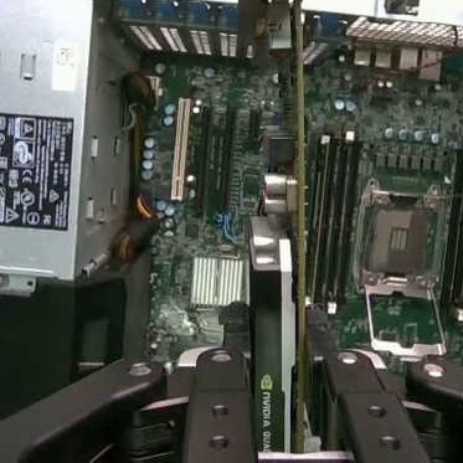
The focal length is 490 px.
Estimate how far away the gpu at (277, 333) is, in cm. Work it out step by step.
True size ~ 1.1 cm
Edge pixels: (253, 334), (295, 333)
Size in pixels = sqrt((295 - 253)**2 + (334 - 333)**2) = 42 px
Depth = focal length * true size / size in pixels = 490 * 1.1 / 42 = 12.8 cm
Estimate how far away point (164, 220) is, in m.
0.425
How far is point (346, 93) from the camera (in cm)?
42.6
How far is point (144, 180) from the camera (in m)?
0.421
